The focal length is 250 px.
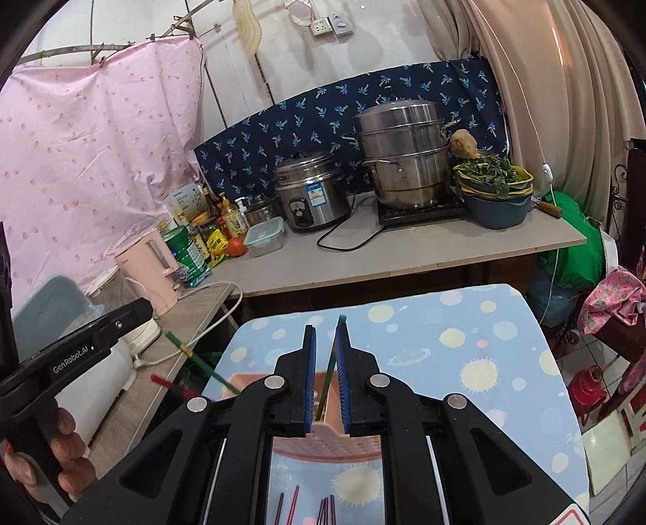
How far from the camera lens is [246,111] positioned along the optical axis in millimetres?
1016

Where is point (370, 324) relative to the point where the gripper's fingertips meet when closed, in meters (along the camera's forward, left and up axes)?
(0.362, -0.090, -0.071)

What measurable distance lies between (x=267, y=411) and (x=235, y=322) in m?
0.764

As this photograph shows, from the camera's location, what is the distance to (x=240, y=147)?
103.2 cm

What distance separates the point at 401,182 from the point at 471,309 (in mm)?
411

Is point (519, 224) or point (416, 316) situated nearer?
point (416, 316)

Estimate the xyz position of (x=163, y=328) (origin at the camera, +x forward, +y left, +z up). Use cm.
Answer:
(60.0, 46.5, -16.4)

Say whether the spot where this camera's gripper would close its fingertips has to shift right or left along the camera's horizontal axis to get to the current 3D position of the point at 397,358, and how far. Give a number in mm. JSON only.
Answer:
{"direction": "right", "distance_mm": 124}

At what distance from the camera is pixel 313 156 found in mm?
808

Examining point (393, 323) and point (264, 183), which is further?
point (264, 183)

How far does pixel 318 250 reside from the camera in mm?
768

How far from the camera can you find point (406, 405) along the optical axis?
0.207 ft

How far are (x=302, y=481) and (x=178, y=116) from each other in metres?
1.370

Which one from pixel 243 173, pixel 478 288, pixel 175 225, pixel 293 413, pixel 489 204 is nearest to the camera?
pixel 293 413

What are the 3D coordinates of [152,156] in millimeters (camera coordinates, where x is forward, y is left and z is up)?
(812, 748, 501)

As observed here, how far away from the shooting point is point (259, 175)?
1122 millimetres

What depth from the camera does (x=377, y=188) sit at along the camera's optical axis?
751mm

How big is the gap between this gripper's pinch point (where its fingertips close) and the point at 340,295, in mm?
546

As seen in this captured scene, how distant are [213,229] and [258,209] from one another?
0.214 meters

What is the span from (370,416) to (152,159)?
119.5 centimetres

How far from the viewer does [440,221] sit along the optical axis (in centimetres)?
70.2

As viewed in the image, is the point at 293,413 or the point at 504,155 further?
the point at 504,155

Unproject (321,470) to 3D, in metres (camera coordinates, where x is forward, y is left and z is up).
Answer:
(0.270, 0.004, -0.279)

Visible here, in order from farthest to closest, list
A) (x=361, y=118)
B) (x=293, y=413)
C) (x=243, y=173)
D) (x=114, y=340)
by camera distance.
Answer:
(x=243, y=173), (x=361, y=118), (x=114, y=340), (x=293, y=413)

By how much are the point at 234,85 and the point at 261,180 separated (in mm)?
545

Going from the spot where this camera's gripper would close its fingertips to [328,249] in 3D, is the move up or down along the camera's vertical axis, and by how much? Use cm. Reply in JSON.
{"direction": "up", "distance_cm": 10.3}

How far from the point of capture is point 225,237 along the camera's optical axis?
0.986 meters
